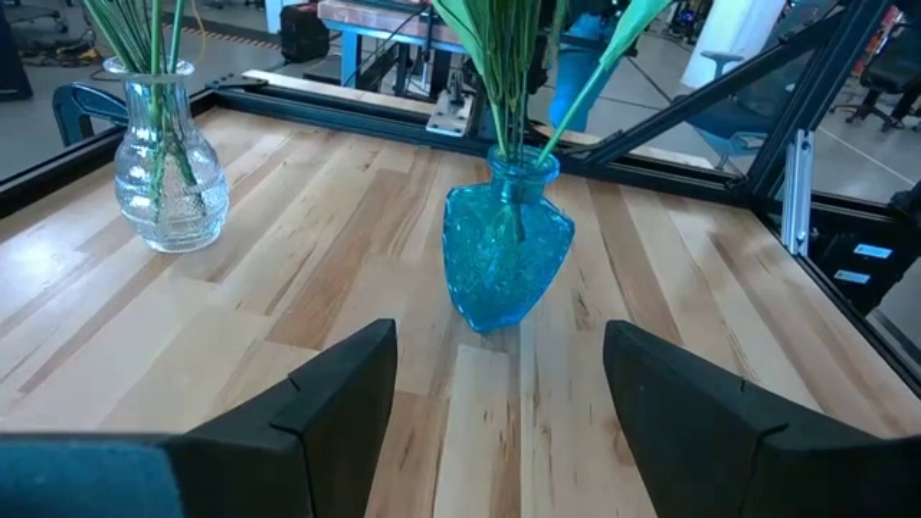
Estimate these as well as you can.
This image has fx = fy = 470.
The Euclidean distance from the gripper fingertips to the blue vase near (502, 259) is 19 cm.
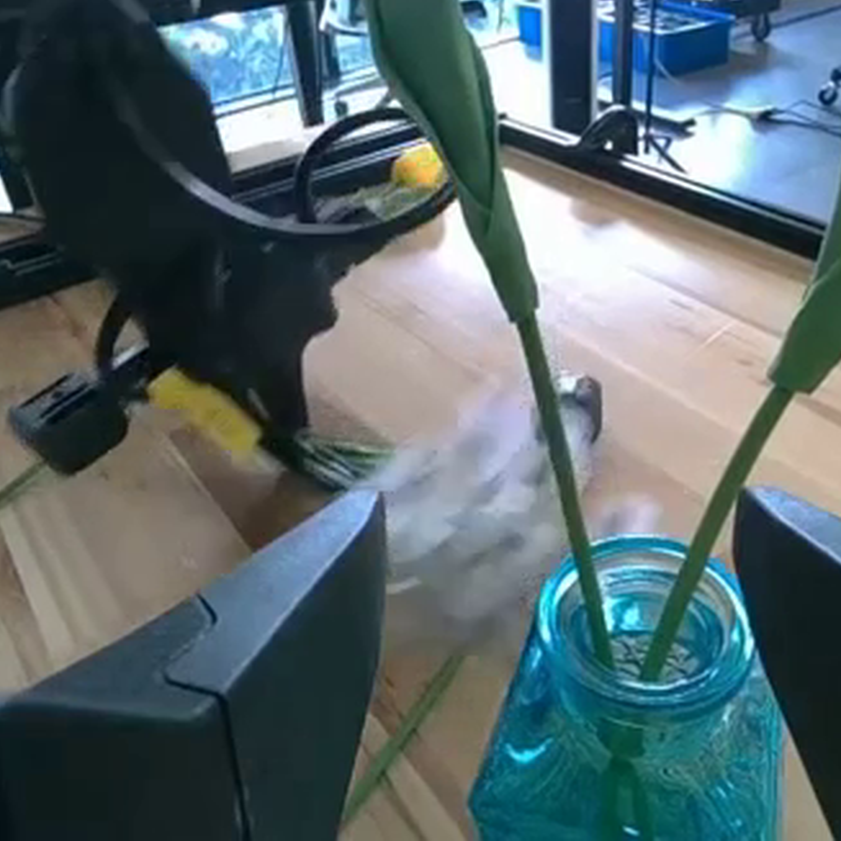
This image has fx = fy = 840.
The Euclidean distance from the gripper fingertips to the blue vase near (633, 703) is 7 cm.
